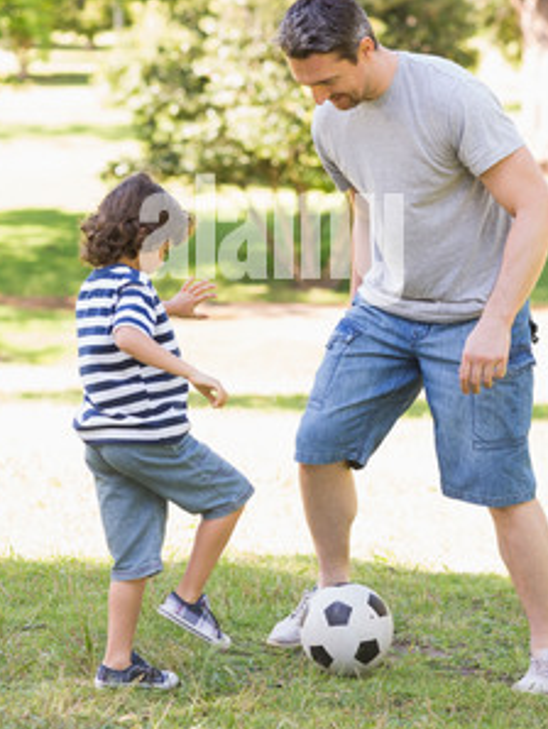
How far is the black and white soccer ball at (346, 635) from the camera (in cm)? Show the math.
Edges: (301, 629), (393, 629)
Physical span ≈ 26.8 cm
Apparent span = 393 − 301 = 92 px
Focal length ≈ 3000 px
Depth = focal length × physical span / apparent span = 3000 × 26.8 / 92 = 873.9 cm
